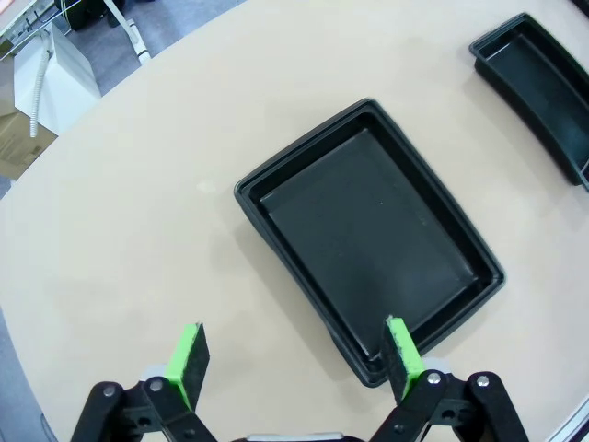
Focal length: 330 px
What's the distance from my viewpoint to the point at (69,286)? 288 millimeters
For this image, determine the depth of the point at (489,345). 242 millimeters
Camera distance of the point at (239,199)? 251 millimeters
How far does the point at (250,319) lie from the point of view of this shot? 266 millimeters
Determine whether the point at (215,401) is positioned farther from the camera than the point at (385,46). No
